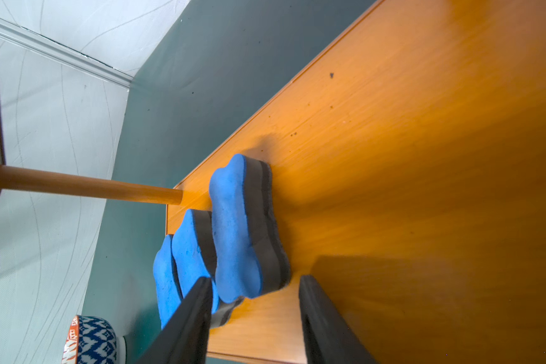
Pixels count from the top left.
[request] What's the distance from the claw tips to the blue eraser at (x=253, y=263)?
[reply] The blue eraser at (x=253, y=263) sits 12 mm from the gripper's fingertips.
